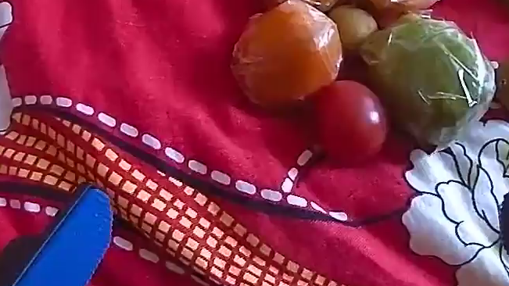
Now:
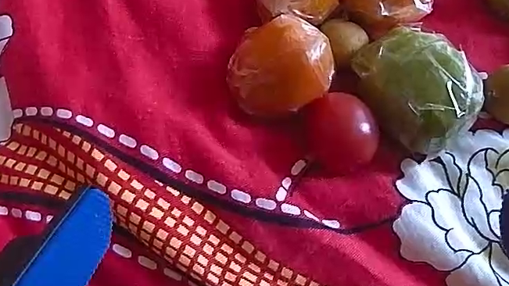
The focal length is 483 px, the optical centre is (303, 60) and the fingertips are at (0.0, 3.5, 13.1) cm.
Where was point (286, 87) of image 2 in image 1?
[293, 75]
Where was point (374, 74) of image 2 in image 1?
[383, 62]
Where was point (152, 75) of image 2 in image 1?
[154, 62]
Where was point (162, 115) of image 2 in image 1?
[164, 103]
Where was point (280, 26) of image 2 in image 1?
[286, 12]
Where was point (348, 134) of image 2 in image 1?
[356, 123]
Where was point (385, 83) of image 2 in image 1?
[394, 71]
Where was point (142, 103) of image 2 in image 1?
[144, 91]
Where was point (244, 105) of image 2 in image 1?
[249, 93]
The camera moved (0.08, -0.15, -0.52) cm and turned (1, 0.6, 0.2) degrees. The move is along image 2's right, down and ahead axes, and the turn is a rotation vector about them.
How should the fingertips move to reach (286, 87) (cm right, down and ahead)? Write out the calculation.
In image 1: (293, 75)
Lens distortion: small
Without the rotation = (293, 75) rotated by (-1, -0.6, -0.2) degrees = (288, 83)
Disparity in y = 83 − 87 = -4 px, too small to triangulate
Depth by eye ≈ 17.6 cm
Right of the camera = (x − centre x) × depth / focal length = (286 − 303) × 17.6 / 483 = -0.6 cm
Down from the camera = (y − centre y) × depth / focal length = (87 − 60) × 17.6 / 483 = 1.0 cm
Offset = (right, down, depth) − fingertips = (-0.6, 1.0, 17.6) − (0.0, 3.5, 13.1) = (-0.6, -2.5, 4.5) cm
Is that point where the fingertips would close? no
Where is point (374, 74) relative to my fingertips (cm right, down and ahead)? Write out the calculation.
In image 1: (383, 62)
Lens distortion: small
Without the rotation = (383, 62) rotated by (-1, -0.6, -0.2) degrees = (378, 70)
Disparity in x = 378 − 374 = 4 px, too small to triangulate
Depth by eye ≈ 18.5 cm
Right of the camera = (x − centre x) × depth / focal length = (374 − 303) × 18.5 / 483 = 2.7 cm
Down from the camera = (y − centre y) × depth / focal length = (74 − 60) × 18.5 / 483 = 0.5 cm
Offset = (right, down, depth) − fingertips = (2.7, 0.5, 18.5) − (0.0, 3.5, 13.1) = (2.7, -3.0, 5.4) cm
Is that point where the fingertips would close? no
